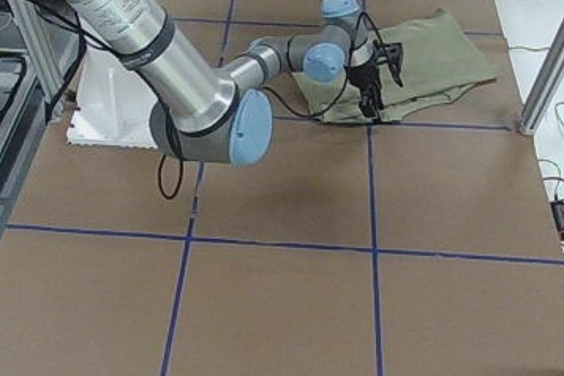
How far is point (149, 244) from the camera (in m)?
1.250
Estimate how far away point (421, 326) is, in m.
1.137
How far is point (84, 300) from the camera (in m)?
1.169
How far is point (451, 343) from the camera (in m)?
1.118
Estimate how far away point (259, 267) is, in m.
1.217
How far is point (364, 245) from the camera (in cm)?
125.4
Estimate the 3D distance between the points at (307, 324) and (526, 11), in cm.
147.5
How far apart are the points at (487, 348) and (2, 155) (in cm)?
211.6
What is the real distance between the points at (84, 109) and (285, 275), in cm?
69.2
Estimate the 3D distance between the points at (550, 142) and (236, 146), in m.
1.079
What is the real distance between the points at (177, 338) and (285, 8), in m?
1.144
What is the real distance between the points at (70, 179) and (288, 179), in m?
0.506
